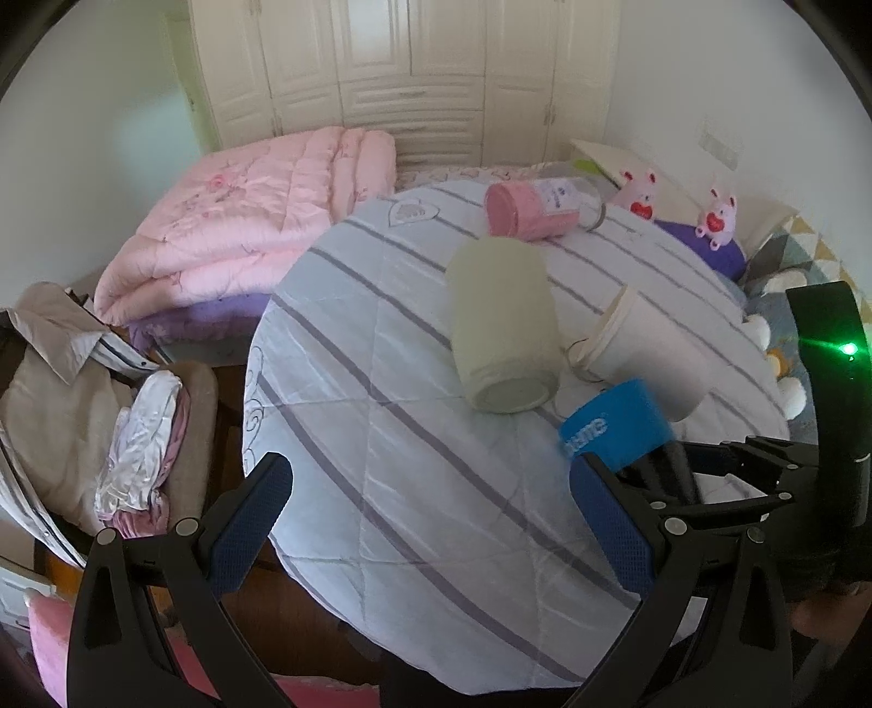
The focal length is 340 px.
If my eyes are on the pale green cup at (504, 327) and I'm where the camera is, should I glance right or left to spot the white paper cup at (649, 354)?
Right.
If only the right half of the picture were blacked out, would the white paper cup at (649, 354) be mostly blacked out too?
Yes.
